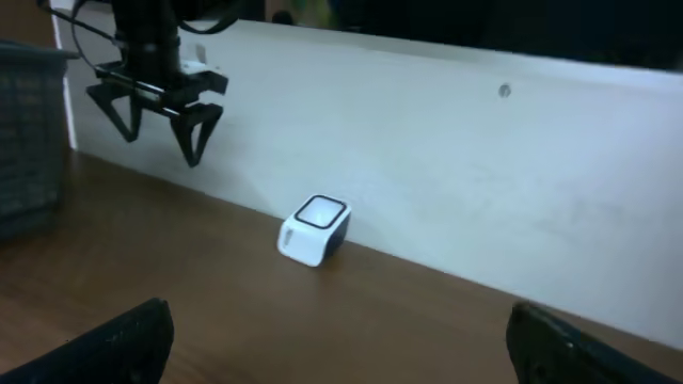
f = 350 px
> Teleop here, how wide is the scanner so I can set the jaws?
(A) 5.9 cm
(B) 21.0 cm
(C) 11.1 cm
(D) 39.6 cm
C
> Work out how far the scanner is from the camera's viewpoint.
(A) 82.0 cm
(B) 58.4 cm
B
